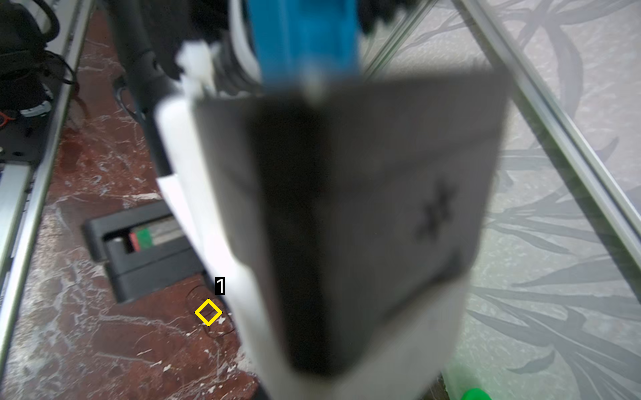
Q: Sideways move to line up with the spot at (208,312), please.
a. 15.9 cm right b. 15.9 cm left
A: b. 15.9 cm left
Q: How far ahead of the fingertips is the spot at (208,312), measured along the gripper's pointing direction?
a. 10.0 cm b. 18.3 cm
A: b. 18.3 cm
